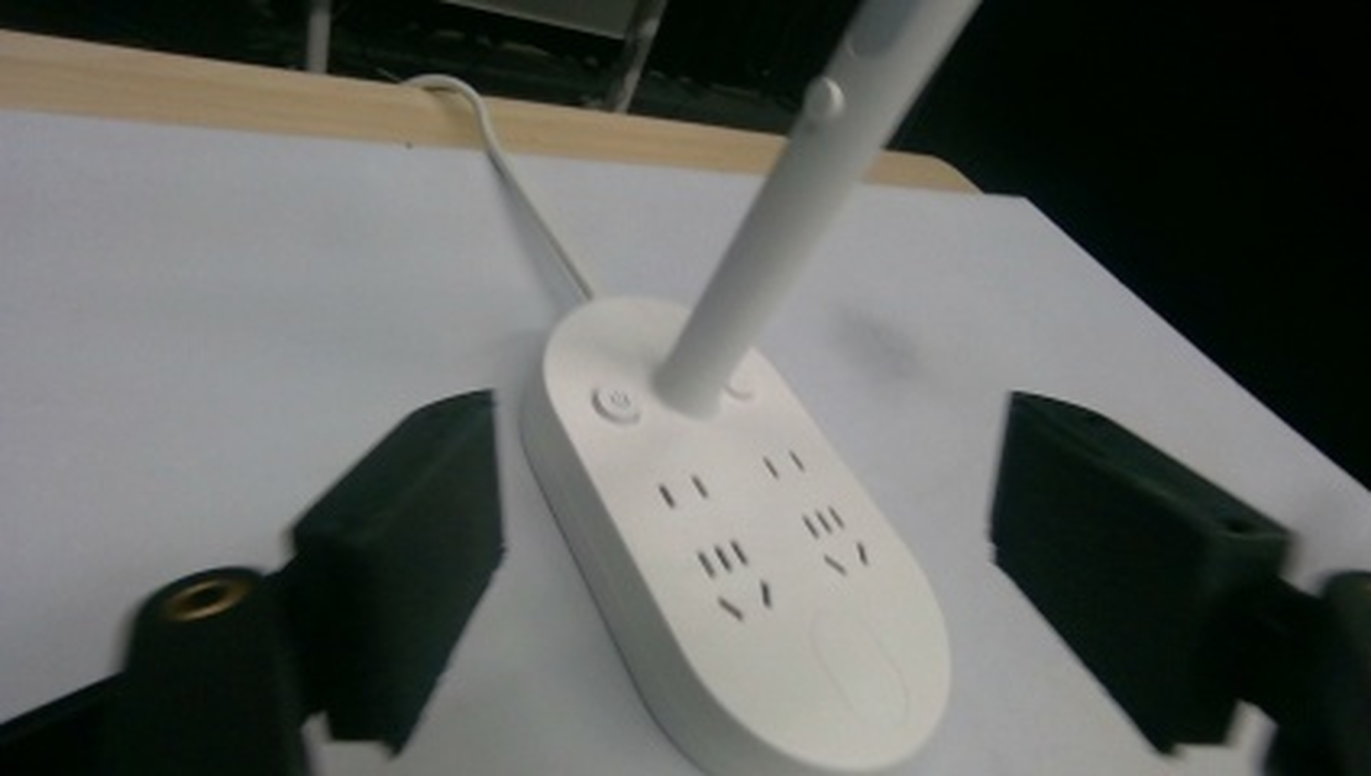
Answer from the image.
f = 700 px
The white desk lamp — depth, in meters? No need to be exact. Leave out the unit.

0.20

